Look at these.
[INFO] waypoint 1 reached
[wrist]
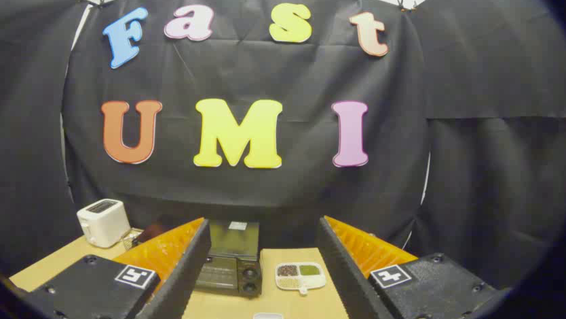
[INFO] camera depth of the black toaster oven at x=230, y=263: 45.4 centimeters
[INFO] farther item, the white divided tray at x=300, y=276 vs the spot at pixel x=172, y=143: the spot at pixel x=172, y=143
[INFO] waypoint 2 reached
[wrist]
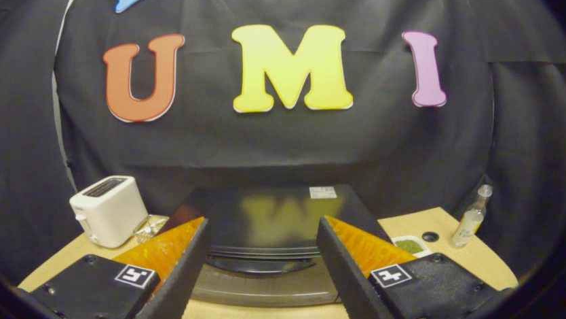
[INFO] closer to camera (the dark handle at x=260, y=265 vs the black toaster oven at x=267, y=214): the dark handle
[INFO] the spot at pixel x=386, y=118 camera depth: 60.8 centimeters
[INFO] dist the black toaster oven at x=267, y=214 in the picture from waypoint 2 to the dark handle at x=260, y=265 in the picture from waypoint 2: 12.2 centimeters
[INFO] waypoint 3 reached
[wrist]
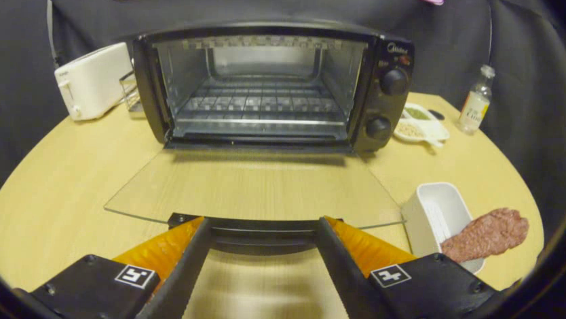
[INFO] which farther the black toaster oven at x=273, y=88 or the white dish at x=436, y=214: the black toaster oven
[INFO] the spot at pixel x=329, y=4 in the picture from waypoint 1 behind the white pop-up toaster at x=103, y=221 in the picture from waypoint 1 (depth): 25.6 centimeters
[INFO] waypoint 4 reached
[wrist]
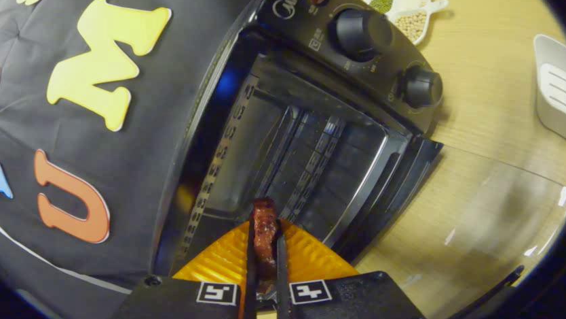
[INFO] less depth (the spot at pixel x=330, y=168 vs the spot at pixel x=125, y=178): the spot at pixel x=330, y=168
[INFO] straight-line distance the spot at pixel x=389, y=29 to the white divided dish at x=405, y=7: 23.1 centimeters
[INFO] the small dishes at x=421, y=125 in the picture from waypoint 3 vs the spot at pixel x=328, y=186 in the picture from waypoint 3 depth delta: 11.2 centimeters
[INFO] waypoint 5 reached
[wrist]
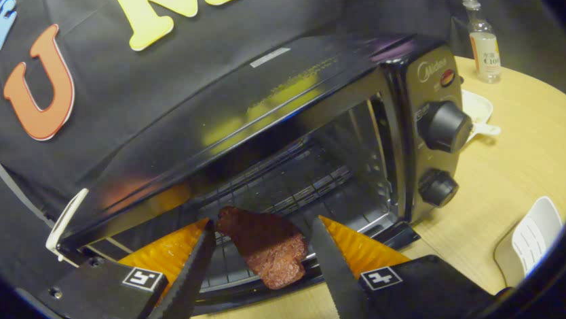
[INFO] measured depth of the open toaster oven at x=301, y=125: 8.9 centimeters
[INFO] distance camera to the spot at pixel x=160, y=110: 42.1 centimeters
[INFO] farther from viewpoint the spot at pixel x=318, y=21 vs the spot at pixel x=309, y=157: the spot at pixel x=318, y=21
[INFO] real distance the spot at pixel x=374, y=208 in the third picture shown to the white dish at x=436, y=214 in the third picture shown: 9.2 centimeters
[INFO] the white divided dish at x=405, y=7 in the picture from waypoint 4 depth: 20.3 centimeters
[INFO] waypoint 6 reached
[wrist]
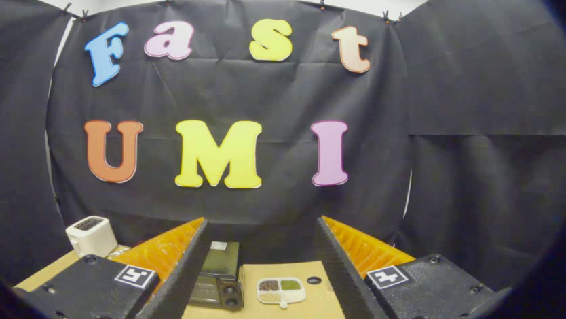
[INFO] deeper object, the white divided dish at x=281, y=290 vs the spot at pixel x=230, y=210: the spot at pixel x=230, y=210
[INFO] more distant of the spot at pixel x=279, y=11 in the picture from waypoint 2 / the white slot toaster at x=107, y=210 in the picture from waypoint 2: the spot at pixel x=279, y=11 in the picture from waypoint 2
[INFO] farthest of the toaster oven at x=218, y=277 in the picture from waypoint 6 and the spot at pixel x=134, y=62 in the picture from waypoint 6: the spot at pixel x=134, y=62 in the picture from waypoint 6
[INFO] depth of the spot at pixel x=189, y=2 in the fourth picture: 36.5 centimeters
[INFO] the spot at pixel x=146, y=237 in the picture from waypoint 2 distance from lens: 47.1 centimeters
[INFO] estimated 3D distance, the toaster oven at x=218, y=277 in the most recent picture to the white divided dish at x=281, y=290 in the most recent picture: 28.2 centimeters
